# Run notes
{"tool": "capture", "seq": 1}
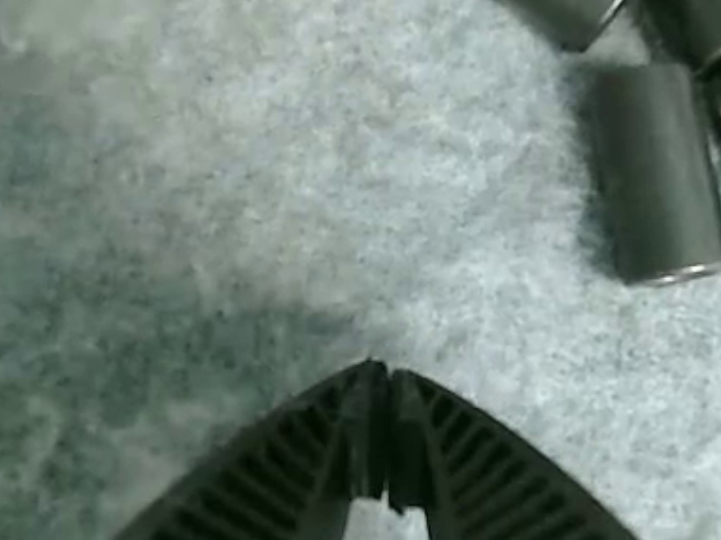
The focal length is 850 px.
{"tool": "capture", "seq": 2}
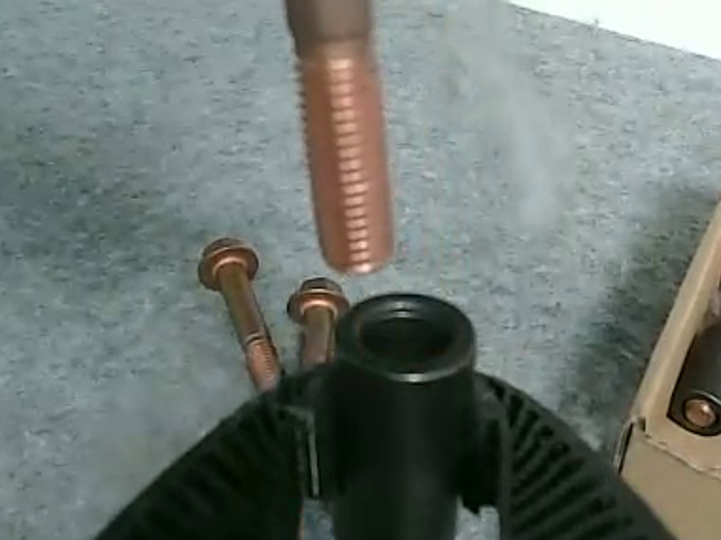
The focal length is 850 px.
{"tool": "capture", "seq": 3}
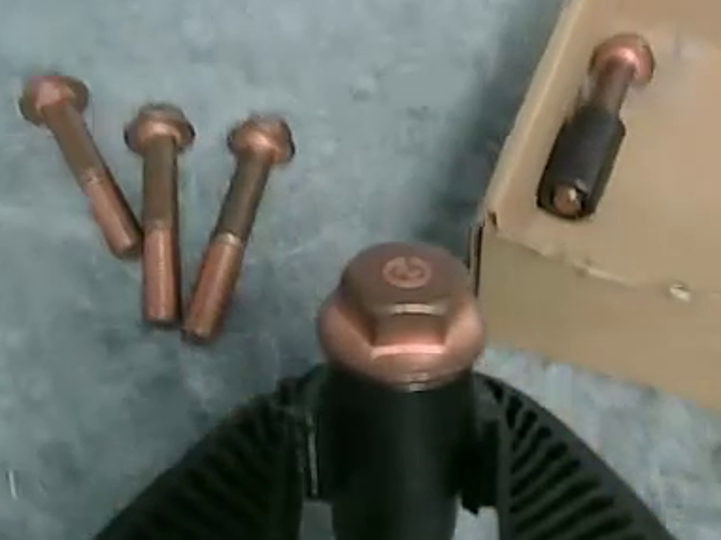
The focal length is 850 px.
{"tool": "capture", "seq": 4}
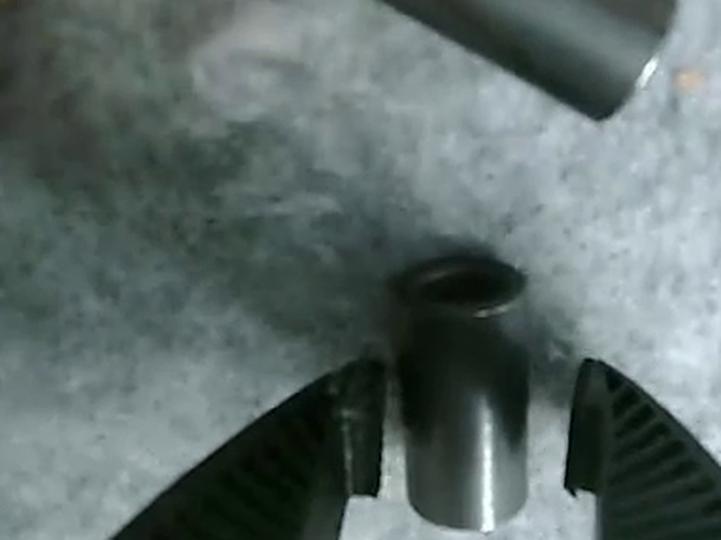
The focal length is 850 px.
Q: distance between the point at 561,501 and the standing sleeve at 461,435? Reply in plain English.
2.7 cm
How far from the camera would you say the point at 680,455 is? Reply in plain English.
Looks like 10.1 cm.
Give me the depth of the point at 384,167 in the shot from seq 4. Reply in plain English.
Approximately 11.6 cm.
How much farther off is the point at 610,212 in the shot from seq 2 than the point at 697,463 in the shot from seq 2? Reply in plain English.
Just about 14.8 cm.
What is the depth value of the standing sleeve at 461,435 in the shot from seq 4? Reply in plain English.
I'd estimate 11.7 cm.
